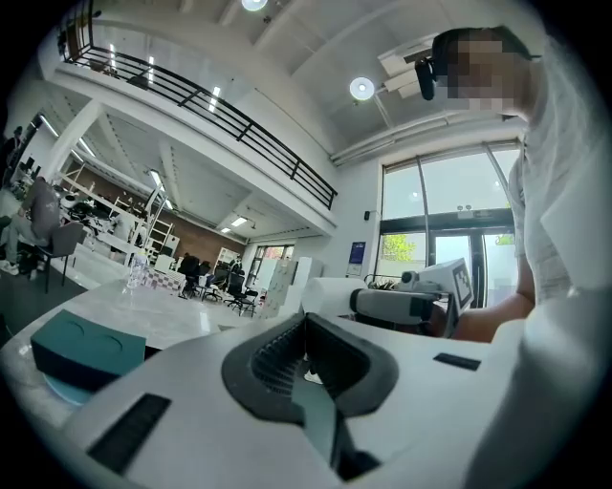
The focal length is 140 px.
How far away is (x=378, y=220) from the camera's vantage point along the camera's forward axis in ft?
8.885

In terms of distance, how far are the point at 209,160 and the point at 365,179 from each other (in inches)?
126.91

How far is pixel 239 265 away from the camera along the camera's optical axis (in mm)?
4788

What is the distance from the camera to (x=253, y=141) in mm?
2290

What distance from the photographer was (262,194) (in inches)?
92.54

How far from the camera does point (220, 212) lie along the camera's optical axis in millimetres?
4192

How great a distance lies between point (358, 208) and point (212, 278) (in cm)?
425.9

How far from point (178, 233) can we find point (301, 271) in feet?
17.137

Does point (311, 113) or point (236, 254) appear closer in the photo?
point (311, 113)

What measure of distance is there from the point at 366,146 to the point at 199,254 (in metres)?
6.802

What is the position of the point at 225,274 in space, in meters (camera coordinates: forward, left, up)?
(4.396, 2.653, -1.045)

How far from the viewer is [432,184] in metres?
2.247

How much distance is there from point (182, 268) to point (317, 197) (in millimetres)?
3707

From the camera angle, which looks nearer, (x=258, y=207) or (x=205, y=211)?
(x=258, y=207)

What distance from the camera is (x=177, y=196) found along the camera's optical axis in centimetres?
355.0

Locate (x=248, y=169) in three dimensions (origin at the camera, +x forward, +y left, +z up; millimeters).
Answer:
(2050, 897, 1168)

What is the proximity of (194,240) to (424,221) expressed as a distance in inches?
281.28

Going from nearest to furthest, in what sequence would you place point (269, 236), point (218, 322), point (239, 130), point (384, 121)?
point (239, 130) → point (218, 322) → point (384, 121) → point (269, 236)

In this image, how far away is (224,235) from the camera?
5647mm

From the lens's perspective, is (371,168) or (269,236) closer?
(371,168)

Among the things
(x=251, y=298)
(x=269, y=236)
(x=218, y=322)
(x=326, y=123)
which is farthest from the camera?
(x=269, y=236)

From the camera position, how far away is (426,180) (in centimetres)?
236.2

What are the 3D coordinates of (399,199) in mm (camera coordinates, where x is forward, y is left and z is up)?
(2718, -2025, 953)
